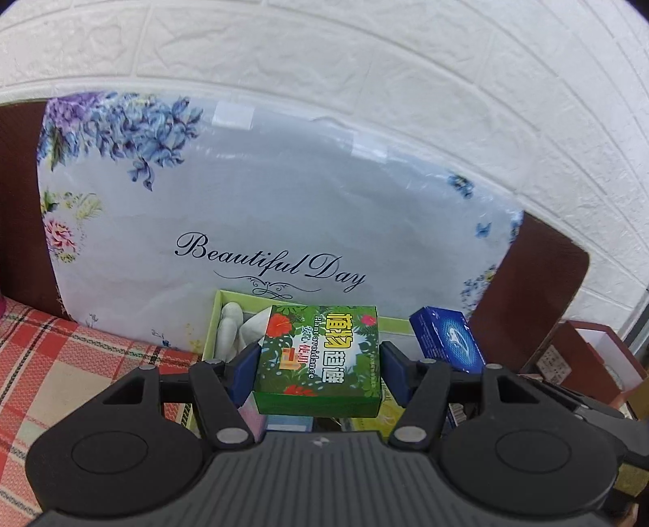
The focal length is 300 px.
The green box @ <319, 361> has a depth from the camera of 13 centimeters.
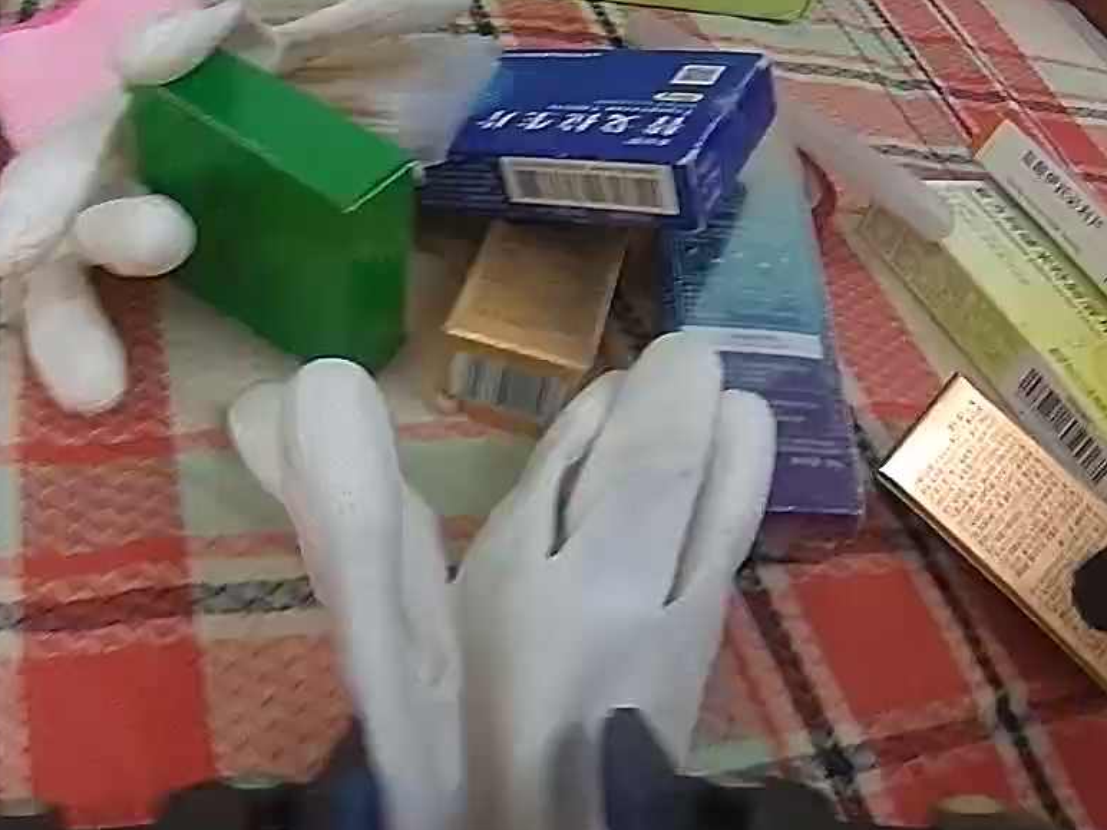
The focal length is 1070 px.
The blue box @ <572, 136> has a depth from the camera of 23 centimeters.
